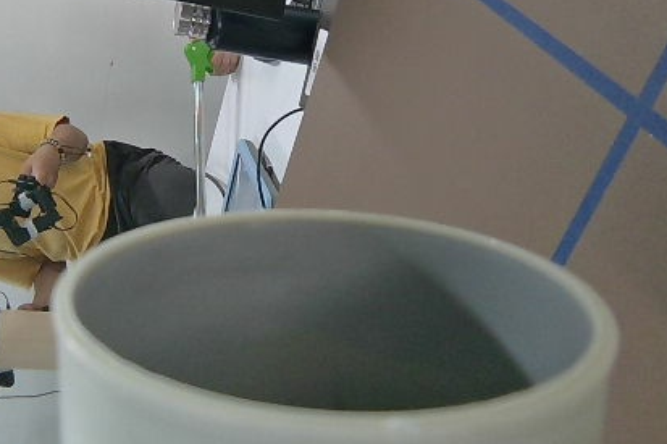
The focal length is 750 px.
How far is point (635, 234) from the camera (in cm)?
35.4
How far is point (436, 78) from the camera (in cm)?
54.4
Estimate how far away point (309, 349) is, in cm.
15.4
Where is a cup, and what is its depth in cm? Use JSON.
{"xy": [280, 364], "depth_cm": 15.4}
